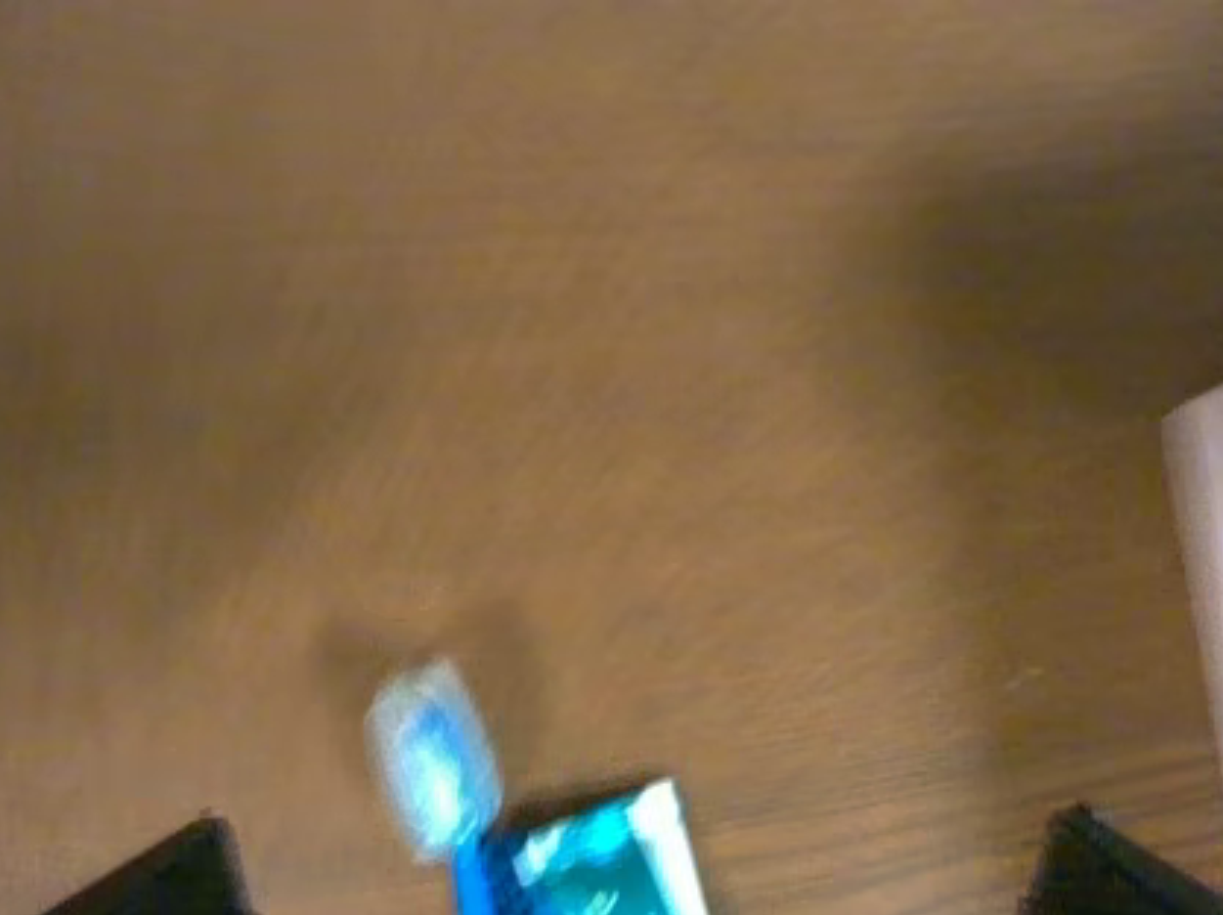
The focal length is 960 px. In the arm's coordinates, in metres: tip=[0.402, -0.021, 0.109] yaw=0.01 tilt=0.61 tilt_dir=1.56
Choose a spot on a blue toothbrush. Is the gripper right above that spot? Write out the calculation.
Blue toothbrush: at (432, 752)
Spot straight below the gripper: (633, 764)
Offset right in the image ≈ -0.040 m
Offset up in the image ≈ 0.003 m
Image right, in the arm's axes = (cos(yaw), sin(yaw)) = (cos(0.01), sin(0.01)) = (1.000, 0.010)
Image up, in the arm's axes = (-sin(yaw), cos(yaw)) = (-0.010, 1.000)
Move = offset right × image right + offset up × image up = -0.040 × (1.000, 0.010) + 0.003 × (-0.010, 1.000) = (-0.040, 0.003) m
Target = tip + move = (0.402, -0.021) + (-0.040, 0.003) = (0.362, -0.018) m
Length of the move = √((-0.040)² + 0.003²) = 0.040 m
Lined up (within 0.02 m)? 0.040 ≥ 0.02, so no
